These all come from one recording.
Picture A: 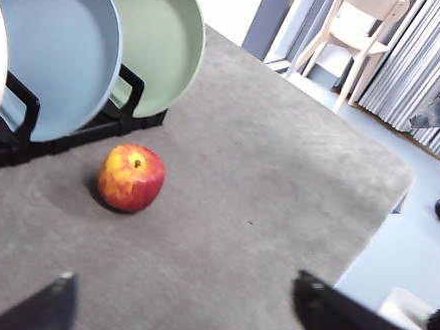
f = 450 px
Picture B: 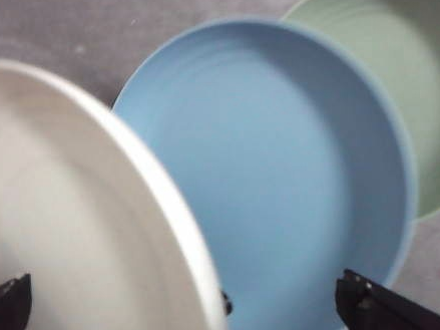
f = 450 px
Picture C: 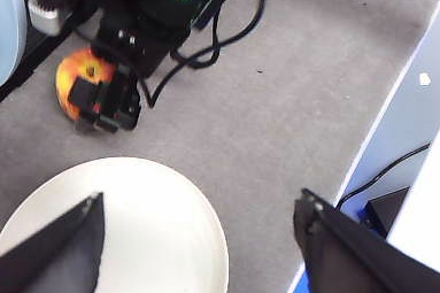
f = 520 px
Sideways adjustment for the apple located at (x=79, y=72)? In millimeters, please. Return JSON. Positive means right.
{"right_mm": -117}

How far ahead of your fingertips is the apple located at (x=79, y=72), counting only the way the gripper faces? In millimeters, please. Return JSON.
{"result_mm": 365}

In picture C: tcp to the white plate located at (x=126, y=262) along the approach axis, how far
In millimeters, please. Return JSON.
{"result_mm": 274}

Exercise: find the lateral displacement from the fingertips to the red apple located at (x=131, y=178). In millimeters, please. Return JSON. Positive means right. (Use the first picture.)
{"right_mm": -59}

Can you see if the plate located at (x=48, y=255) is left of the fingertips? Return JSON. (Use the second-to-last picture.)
{"result": true}

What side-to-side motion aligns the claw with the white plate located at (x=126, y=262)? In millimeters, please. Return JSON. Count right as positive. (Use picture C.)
{"right_mm": -66}

